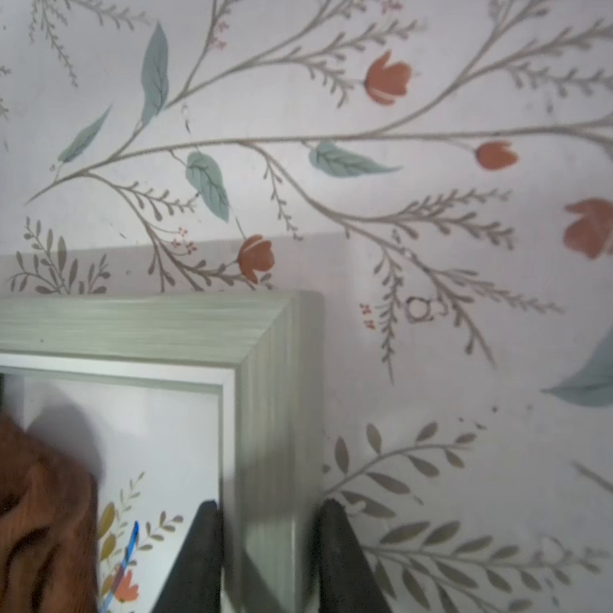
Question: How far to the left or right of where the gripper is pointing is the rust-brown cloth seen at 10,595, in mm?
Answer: 82 mm to the left.

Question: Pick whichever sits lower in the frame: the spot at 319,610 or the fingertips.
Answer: The spot at 319,610.

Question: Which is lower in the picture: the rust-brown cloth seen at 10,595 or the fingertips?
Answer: The rust-brown cloth seen at 10,595.

